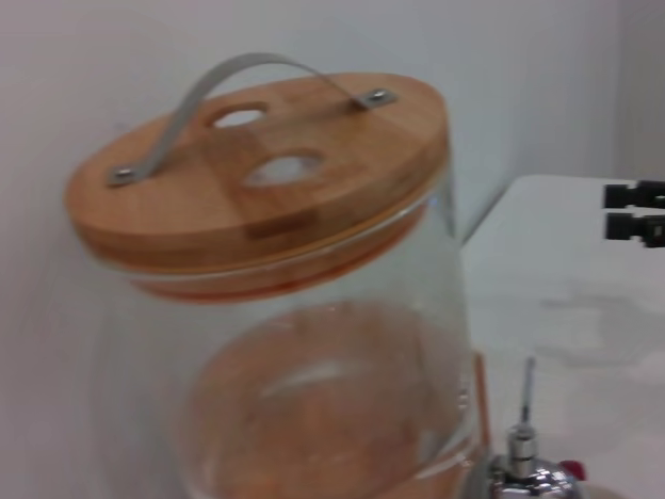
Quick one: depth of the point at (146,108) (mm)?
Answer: 314
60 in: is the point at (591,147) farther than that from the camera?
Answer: Nope.
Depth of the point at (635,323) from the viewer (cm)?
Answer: 53.5
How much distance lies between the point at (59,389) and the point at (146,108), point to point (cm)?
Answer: 13.8
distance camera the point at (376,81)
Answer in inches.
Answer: 11.1
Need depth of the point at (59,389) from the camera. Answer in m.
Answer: 0.300
